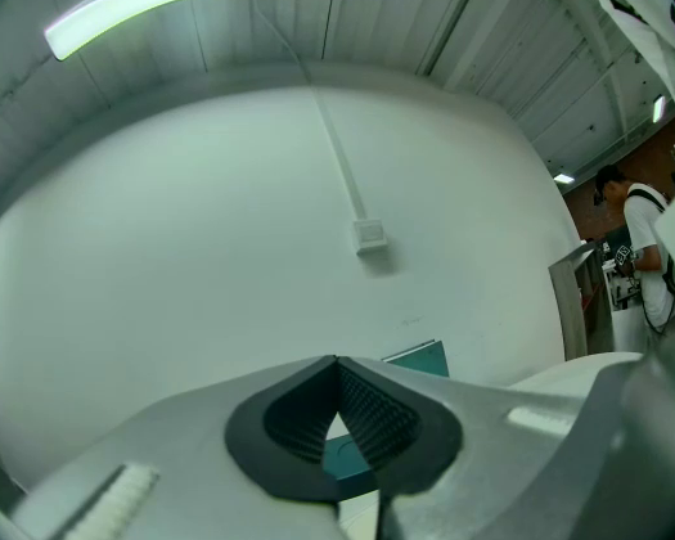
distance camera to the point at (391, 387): 69 millimeters
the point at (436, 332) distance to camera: 530 millimeters
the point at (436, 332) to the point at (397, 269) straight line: 222 millimeters
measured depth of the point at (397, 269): 552 millimeters
